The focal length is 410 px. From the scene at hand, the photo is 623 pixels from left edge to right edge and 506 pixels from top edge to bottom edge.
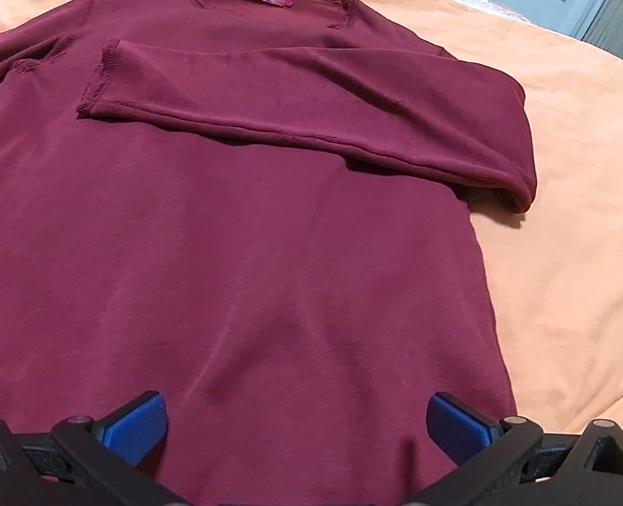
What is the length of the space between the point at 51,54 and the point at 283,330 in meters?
0.322

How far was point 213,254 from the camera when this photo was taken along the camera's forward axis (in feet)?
0.644

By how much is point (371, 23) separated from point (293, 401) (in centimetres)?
35.7

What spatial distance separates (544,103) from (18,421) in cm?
46.8

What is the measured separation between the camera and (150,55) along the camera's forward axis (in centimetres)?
27.6

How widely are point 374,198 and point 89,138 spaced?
7.20 inches

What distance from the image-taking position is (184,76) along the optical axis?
27.3 centimetres

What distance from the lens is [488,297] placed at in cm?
21.7

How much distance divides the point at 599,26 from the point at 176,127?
257.5 cm

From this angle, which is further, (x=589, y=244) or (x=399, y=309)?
(x=589, y=244)

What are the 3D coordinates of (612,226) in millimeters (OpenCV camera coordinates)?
(245, -30, 269)

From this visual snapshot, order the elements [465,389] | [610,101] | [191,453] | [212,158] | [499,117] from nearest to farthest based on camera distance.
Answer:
[191,453] < [465,389] < [212,158] < [499,117] < [610,101]

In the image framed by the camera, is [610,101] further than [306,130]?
Yes

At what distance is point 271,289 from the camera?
19.1cm

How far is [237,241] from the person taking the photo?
20.3 cm

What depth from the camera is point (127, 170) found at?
0.713ft

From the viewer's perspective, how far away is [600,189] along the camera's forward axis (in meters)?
0.289

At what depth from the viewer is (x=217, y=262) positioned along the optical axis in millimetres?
194

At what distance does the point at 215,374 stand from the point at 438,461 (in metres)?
0.105

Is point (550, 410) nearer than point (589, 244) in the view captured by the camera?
Yes

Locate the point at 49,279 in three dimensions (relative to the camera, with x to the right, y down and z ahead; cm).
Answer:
(-12.8, 1.0, 17.2)

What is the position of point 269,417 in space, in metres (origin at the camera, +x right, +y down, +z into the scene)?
(-0.017, 0.067, 0.158)

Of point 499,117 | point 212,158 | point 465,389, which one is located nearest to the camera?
point 465,389
